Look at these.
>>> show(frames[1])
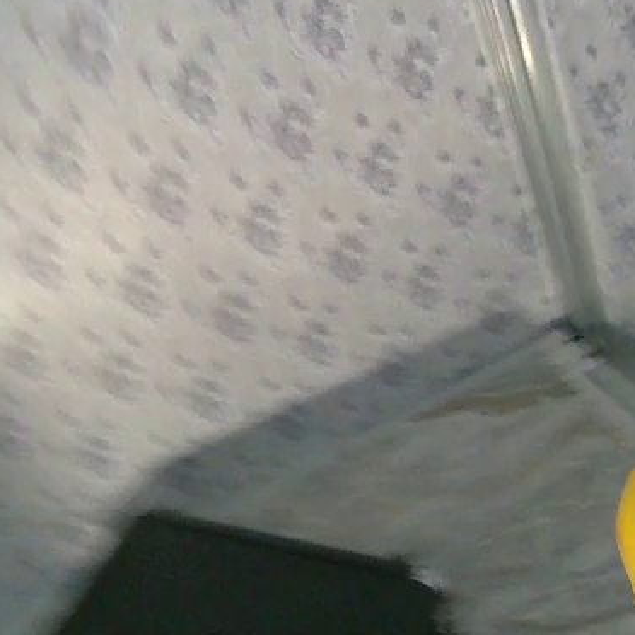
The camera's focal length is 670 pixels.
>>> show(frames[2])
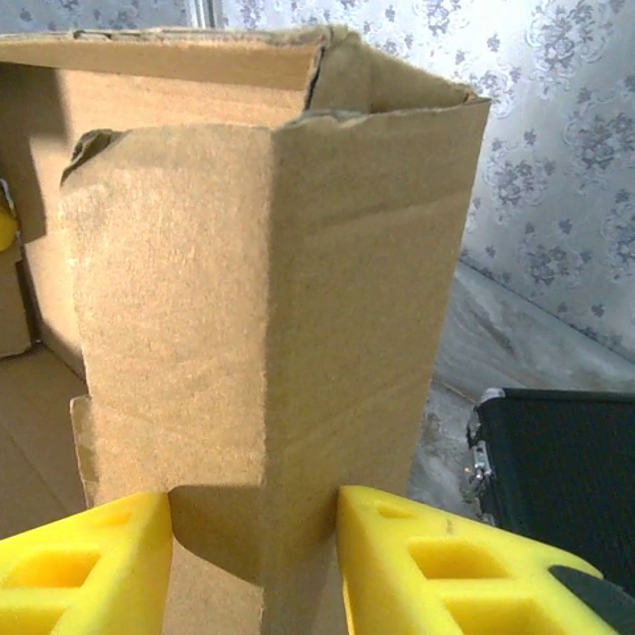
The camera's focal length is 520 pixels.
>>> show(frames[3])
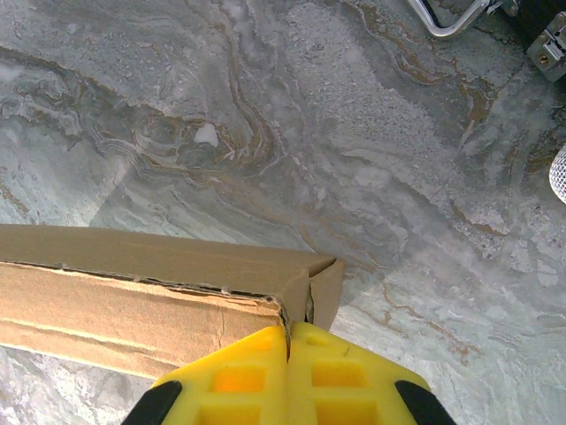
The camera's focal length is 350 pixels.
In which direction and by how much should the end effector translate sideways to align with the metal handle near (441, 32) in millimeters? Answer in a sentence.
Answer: To line the gripper up with the metal handle near (441, 32), it needs to move 106 millimeters right.
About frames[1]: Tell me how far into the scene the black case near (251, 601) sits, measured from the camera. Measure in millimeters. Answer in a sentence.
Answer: The picture puts the black case near (251, 601) at a depth of 439 millimeters.
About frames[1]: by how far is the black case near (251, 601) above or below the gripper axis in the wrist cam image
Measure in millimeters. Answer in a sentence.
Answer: In the gripper frame, the vertical correction needed to align with the black case near (251, 601) is 325 millimeters down.
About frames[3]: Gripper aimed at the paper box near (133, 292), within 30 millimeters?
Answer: nope
